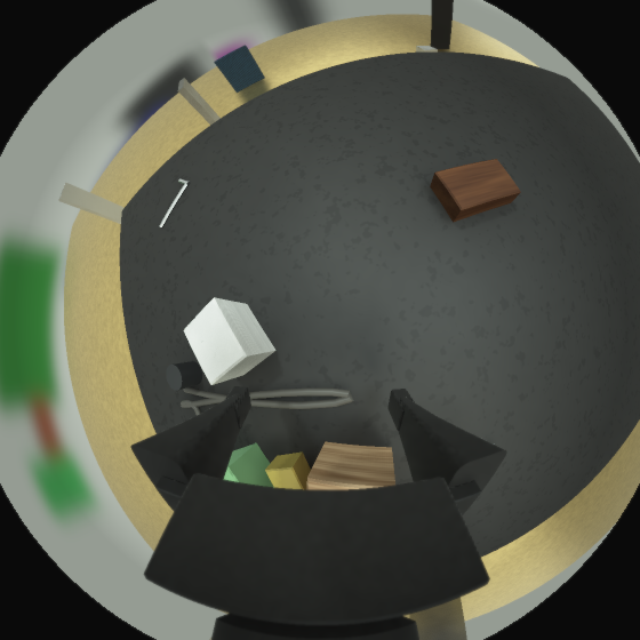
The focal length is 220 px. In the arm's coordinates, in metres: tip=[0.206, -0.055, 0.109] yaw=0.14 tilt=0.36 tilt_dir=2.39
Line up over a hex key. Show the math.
Hex key: at (176, 200)
Where the gripper would land: (332, 383)
Gap right in the image: about -0.181 m
Gap up in the image: about 0.182 m
Image right, in the arm's axes = (cos(yaw), sin(yaw)) = (cos(0.14), sin(0.14)) = (0.990, 0.140)
Image up, in the arm's axes = (-sin(yaw), cos(yaw)) = (-0.140, 0.990)
Move = gap right * image right + gap up * image up = -0.181 * (0.990, 0.140) + 0.182 * (-0.140, 0.990) = (-0.205, 0.155) m
New position = tip + move = (0.206, -0.055) + (-0.205, 0.155) = (0.001, 0.100) m
Length of the move = sqrt((-0.205)^2 + 0.155^2) = 0.257 m
Lined up before moving (within 0.02 m)? 0.257 >= 0.02, so no
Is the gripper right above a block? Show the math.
Block: at (228, 340)
Where the gripper would land: (332, 383)
Gap right in the image: about -0.054 m
Gap up in the image: about 0.031 m
Image right, in the arm's axes = (cos(yaw), sin(yaw)) = (cos(0.14), sin(0.14)) = (0.990, 0.140)
Image up, in the arm's axes = (-sin(yaw), cos(yaw)) = (-0.140, 0.990)
Move = gap right * image right + gap up * image up = -0.054 * (0.990, 0.140) + 0.031 * (-0.140, 0.990) = (-0.058, 0.023) m
New position = tip + move = (0.206, -0.055) + (-0.058, 0.023) = (0.148, -0.032) m
Length of the move = sqrt((-0.058)^2 + 0.023^2) = 0.062 m
Lined up (within 0.02 m)? 0.062 >= 0.02, so no
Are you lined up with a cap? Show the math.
Cap: at (183, 375)
Where the gripper would land: (332, 383)
Gap right in the image: about -0.117 m
Gap up in the image: about -0.002 m
Image right, in the arm's axes = (cos(yaw), sin(yaw)) = (cos(0.14), sin(0.14)) = (0.990, 0.140)
Image up, in the arm's axes = (-sin(yaw), cos(yaw)) = (-0.140, 0.990)
Move = gap right * image right + gap up * image up = -0.117 * (0.990, 0.140) + (-0.002) * (-0.140, 0.990) = (-0.116, -0.018) m
New position = tip + move = (0.206, -0.055) + (-0.116, -0.018) = (0.090, -0.073) m
Length of the move = sqrt((-0.116)^2 + (-0.018)^2) = 0.117 m
Lined up (within 0.02 m)? 0.117 >= 0.02, so no
